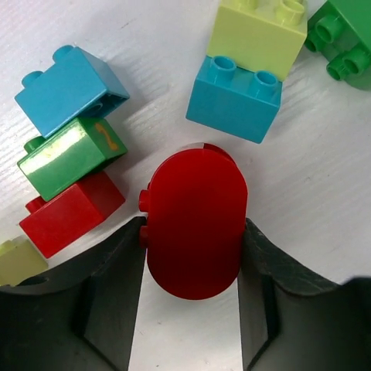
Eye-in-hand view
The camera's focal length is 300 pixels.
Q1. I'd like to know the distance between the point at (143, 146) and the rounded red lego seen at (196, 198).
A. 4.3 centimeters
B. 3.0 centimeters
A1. A

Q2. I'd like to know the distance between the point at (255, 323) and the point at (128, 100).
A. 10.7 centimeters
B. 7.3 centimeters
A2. A

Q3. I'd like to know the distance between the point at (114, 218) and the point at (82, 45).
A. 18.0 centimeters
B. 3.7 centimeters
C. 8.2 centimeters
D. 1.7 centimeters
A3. C

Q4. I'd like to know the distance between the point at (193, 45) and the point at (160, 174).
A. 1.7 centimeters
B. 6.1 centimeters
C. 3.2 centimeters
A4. B

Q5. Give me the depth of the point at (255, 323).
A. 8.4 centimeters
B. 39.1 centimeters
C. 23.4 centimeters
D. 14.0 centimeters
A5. A

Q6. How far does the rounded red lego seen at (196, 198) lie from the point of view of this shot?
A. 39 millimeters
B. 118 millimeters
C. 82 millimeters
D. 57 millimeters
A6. B

